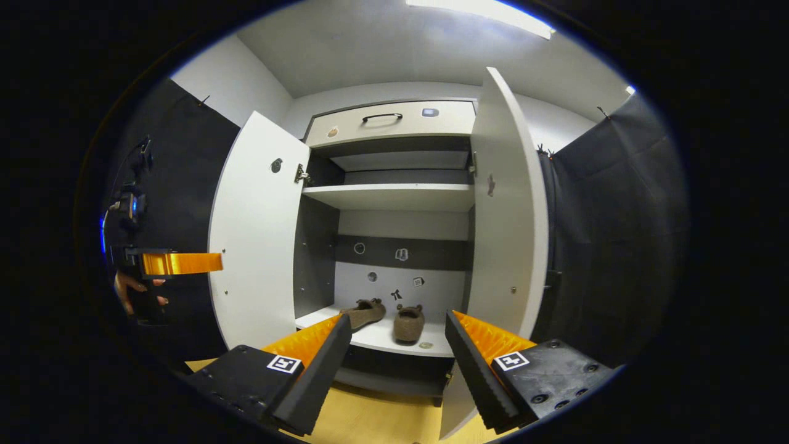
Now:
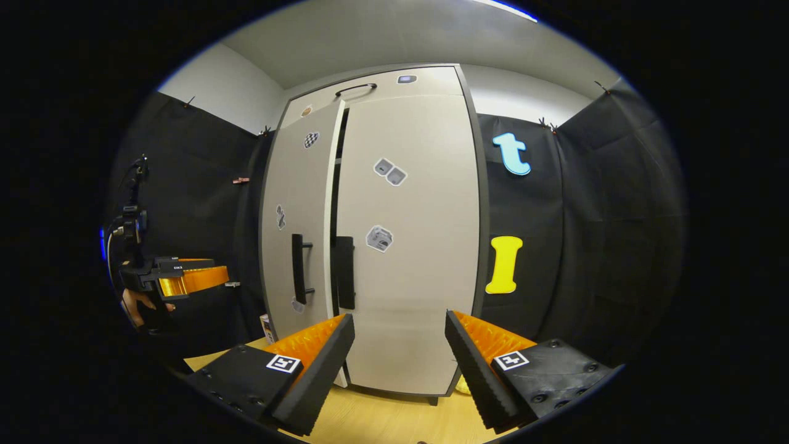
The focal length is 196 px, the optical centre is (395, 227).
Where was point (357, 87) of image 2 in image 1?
[384, 115]
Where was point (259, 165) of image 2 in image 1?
hidden
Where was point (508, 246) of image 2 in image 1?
hidden
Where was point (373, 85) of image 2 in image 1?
[399, 115]
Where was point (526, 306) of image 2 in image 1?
hidden
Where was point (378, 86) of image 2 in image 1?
[403, 117]
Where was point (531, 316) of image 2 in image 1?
hidden
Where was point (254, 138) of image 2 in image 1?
hidden
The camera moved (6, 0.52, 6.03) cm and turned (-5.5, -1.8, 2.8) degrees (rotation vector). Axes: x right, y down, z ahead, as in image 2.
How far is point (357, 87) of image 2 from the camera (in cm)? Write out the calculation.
In image 1: (384, 115)
Lens distortion: too large to triangulate
Depth by eye ≈ 39.4 cm
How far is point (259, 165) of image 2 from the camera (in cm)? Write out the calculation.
In image 1: hidden, so can't triangulate
Depth by eye ≈ 98.9 cm
